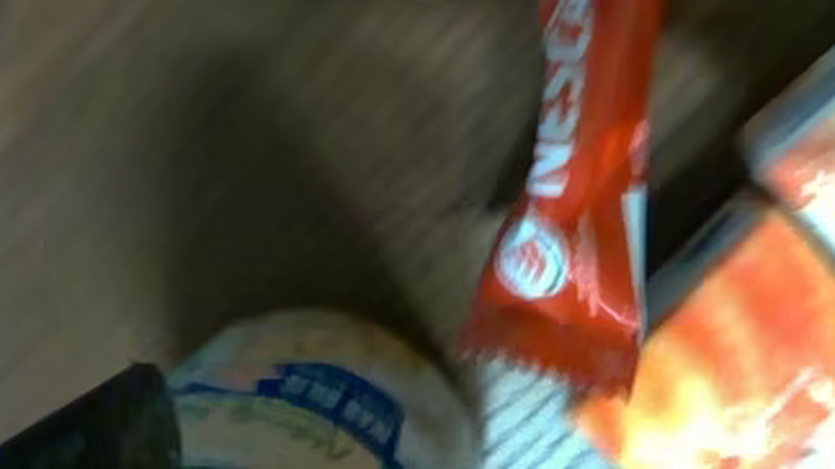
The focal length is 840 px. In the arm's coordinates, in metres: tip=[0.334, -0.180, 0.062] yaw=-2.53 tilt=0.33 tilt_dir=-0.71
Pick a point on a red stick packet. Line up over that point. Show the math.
Red stick packet: pixel (557, 300)
Where the gripper would land: (552, 314)
Offset right in the image ≈ 0.001 m
Offset up in the image ≈ 0.002 m
Image right, in the arm's axes = (cos(yaw), sin(yaw)) = (cos(-2.53), sin(-2.53)) = (-0.819, -0.574)
Image up, in the arm's axes = (-sin(yaw), cos(yaw)) = (0.574, -0.819)
Move = offset right × image right + offset up × image up = 0.001 × (-0.819, -0.574) + 0.002 × (0.574, -0.819) = (0.000, -0.002) m
Target = tip + move = (0.334, -0.180) + (0.000, -0.002) = (0.334, -0.182) m
Length of the move = √(0.000² + (-0.002)²) = 0.002 m
Lined up to begin with (within 0.02 m)? 0.002 < 0.02, so yes
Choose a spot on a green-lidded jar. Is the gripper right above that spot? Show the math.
Green-lidded jar: pixel (323, 421)
Where the gripper would land: (552, 314)
Offset right in the image ≈ -0.030 m
Offset up in the image ≈ -0.010 m
Image right, in the arm's axes = (cos(yaw), sin(yaw)) = (cos(-2.53), sin(-2.53)) = (-0.819, -0.574)
Image up, in the arm's axes = (-sin(yaw), cos(yaw)) = (0.574, -0.819)
Move = offset right × image right + offset up × image up = -0.030 × (-0.819, -0.574) + (-0.010) × (0.574, -0.819) = (0.019, 0.025) m
Target = tip + move = (0.334, -0.180) + (0.019, 0.025) = (0.353, -0.155) m
Length of the move = √(0.019² + 0.025²) = 0.031 m
Lined up (within 0.02 m)? 0.031 ≥ 0.02, so no
